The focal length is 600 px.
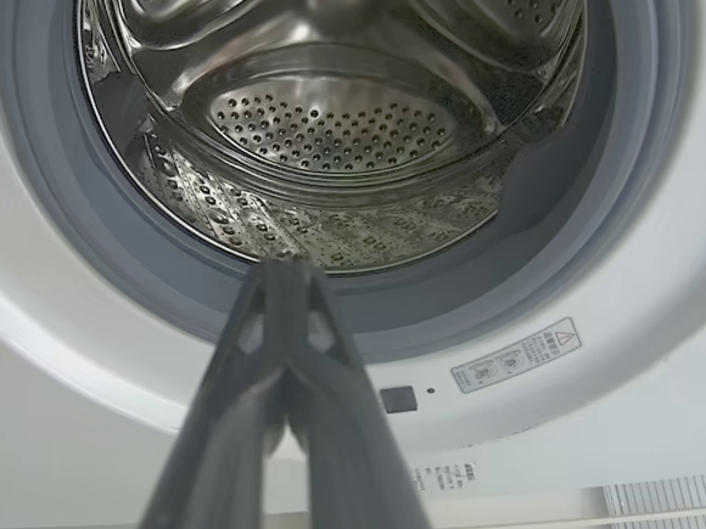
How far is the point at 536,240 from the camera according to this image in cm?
35.9

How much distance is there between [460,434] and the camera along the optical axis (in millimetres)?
426

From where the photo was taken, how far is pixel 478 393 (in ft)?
1.375

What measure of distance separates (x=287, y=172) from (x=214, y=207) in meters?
0.111

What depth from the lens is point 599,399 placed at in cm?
39.2

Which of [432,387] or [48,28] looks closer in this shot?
[48,28]

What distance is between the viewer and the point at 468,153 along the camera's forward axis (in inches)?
29.21

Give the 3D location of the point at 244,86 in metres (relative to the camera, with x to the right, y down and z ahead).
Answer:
(-0.131, -0.212, 0.699)

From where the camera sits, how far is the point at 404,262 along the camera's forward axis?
431 mm

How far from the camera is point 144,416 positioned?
41.9 centimetres

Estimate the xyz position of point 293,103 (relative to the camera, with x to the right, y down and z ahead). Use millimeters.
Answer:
(-72, -193, 709)

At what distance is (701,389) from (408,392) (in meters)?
0.179

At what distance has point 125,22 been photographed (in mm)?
643

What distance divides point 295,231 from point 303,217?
0.096ft

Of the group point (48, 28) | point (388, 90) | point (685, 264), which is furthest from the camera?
point (388, 90)

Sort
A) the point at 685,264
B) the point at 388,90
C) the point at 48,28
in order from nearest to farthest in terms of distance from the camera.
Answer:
the point at 48,28
the point at 685,264
the point at 388,90

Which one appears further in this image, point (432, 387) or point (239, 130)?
point (239, 130)

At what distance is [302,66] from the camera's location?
2.230 ft

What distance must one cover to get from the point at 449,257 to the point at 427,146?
1.180ft

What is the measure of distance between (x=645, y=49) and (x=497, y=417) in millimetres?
248

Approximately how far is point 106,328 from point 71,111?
147mm

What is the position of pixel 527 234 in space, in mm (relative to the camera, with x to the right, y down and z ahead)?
(103, -18, 367)

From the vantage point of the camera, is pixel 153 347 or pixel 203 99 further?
pixel 203 99
